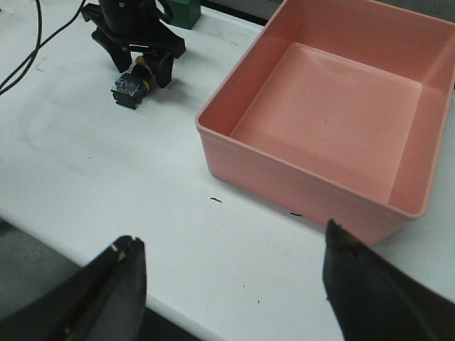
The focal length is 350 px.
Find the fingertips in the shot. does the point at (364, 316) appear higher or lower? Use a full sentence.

In the shot, the point at (364, 316) appears lower than the fingertips.

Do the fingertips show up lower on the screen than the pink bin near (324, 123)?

Yes.

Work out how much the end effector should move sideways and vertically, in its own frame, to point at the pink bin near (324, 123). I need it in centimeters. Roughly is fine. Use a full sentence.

The sideways and vertical offset from the gripper's axis to the pink bin near (324, 123) is 13 cm to the right and 5 cm down.

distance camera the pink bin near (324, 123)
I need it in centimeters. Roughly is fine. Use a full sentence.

The pink bin lies at roughly 50 cm from the camera.

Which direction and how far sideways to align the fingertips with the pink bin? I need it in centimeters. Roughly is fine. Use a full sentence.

Centering the tool tip on the pink bin calls for a sideways translation of 13 cm to the right.

